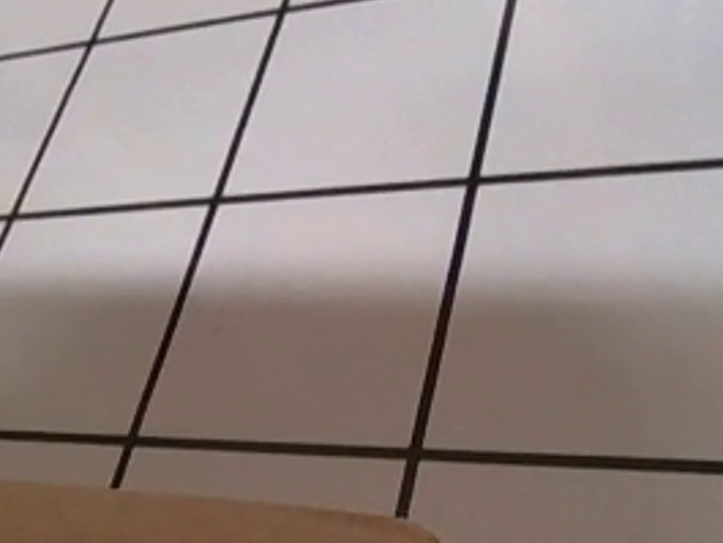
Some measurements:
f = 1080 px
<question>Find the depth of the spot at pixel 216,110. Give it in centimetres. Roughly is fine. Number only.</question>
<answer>43</answer>
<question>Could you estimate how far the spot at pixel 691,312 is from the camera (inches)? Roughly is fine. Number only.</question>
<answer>12</answer>
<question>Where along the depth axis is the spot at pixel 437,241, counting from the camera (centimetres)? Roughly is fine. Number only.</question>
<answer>35</answer>
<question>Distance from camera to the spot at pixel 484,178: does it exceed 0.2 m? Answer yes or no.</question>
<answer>Yes.</answer>
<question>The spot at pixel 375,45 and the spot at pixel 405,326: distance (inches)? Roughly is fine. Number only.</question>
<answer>5</answer>
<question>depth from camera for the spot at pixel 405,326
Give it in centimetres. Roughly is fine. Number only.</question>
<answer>34</answer>
